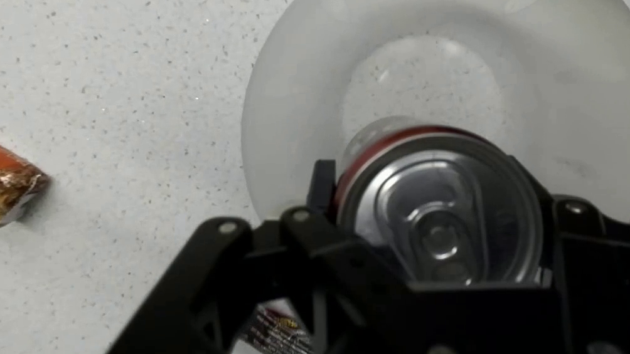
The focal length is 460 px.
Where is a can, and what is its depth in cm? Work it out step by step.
Location: (435, 196)
Edge pixels: (335, 192), (539, 209)
Size in the image = √((539 − 335)² + (209 − 192)²) = 205 px
True size ≈ 6.0 cm
Depth = focal length × true size / size in the image = 460 × 6.0 / 205 = 13.5 cm
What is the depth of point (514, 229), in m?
0.14
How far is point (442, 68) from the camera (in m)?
0.30
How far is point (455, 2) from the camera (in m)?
0.28
